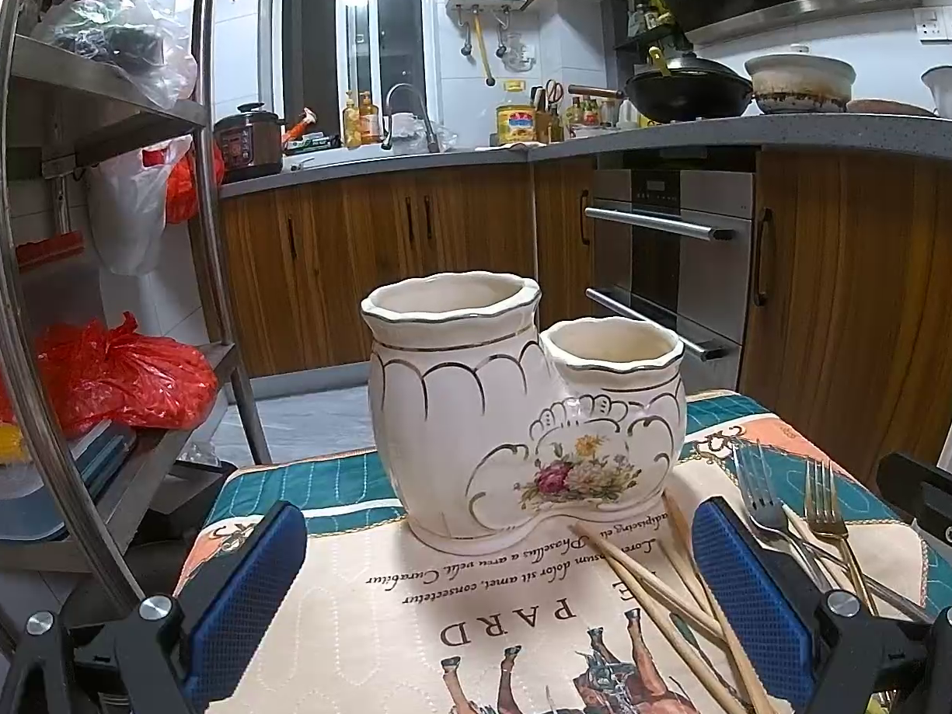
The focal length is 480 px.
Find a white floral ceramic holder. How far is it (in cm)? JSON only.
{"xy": [503, 430], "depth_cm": 20.6}
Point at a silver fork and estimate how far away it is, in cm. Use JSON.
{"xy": [766, 515], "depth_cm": 23.5}
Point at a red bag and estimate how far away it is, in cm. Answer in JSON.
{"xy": [119, 374], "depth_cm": 43.1}
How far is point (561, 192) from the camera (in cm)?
134.8
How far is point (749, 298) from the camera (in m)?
0.681
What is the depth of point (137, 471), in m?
0.390
